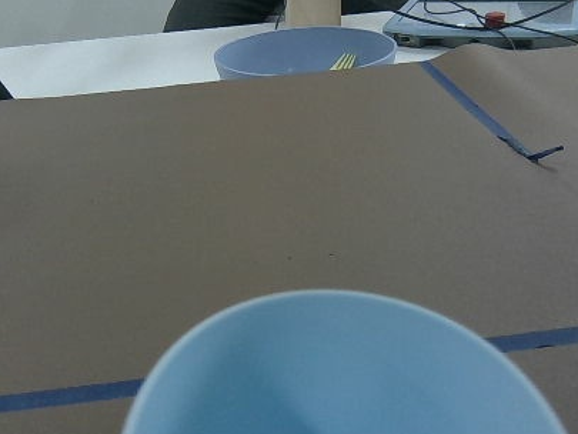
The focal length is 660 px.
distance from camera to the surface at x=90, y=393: 27 cm
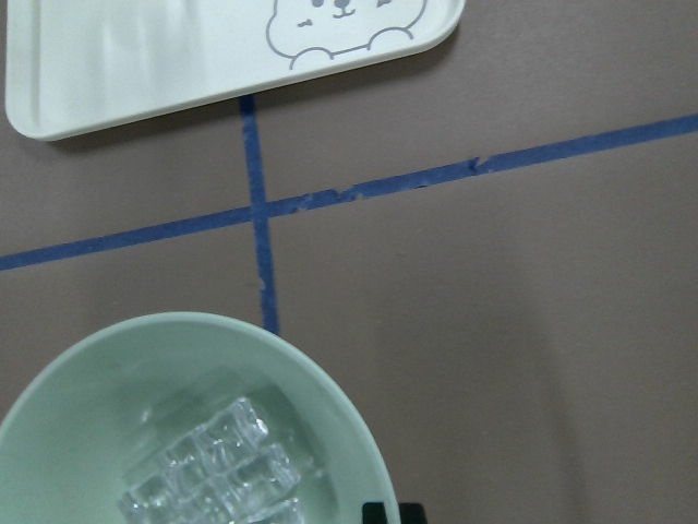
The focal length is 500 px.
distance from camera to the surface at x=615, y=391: 26 cm
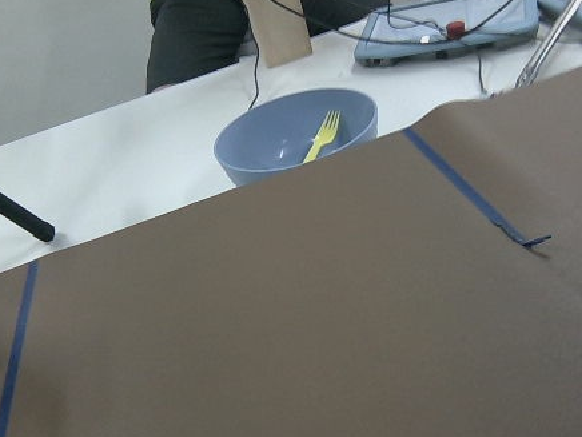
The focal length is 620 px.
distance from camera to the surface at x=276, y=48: 117 cm
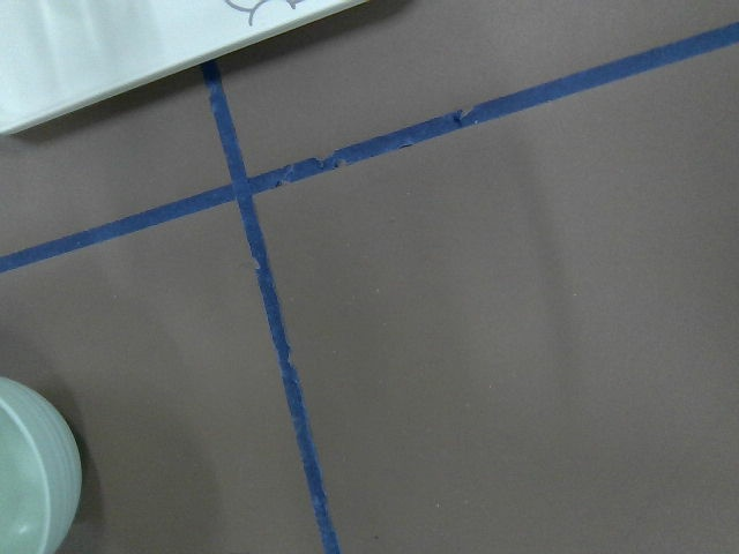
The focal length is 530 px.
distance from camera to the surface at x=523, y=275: 29 cm
